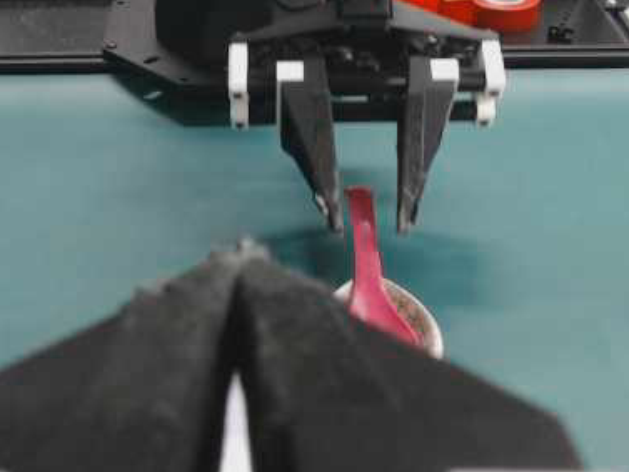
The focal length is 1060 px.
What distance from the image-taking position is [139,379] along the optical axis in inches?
3.13

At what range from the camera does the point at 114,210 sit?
617 mm

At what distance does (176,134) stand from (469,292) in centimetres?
22.9

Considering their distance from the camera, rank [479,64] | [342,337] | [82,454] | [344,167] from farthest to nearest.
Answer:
[344,167] → [479,64] → [342,337] → [82,454]

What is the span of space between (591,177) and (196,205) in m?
0.24

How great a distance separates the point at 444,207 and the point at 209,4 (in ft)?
0.69

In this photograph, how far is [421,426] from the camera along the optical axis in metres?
0.07

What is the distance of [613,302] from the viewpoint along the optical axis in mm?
572

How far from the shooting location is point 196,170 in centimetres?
65.5

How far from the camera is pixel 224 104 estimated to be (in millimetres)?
722

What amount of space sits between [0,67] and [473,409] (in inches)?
28.43

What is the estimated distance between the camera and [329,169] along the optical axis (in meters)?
0.52

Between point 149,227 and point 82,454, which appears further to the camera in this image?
point 149,227

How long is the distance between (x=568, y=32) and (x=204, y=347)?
30.52 inches

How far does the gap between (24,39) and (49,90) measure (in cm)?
7.9

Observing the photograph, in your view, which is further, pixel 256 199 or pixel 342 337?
pixel 256 199

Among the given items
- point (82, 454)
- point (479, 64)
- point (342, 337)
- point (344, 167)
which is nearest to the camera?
point (82, 454)

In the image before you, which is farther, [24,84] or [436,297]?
[24,84]

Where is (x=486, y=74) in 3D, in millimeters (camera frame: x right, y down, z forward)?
(85, -80, 535)

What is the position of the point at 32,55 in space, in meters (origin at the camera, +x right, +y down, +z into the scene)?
(-0.203, -0.131, 0.754)

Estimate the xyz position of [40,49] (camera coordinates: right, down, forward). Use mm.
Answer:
(-201, -138, 769)

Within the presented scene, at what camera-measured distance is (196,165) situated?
659 mm

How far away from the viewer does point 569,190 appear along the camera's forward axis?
0.66 metres
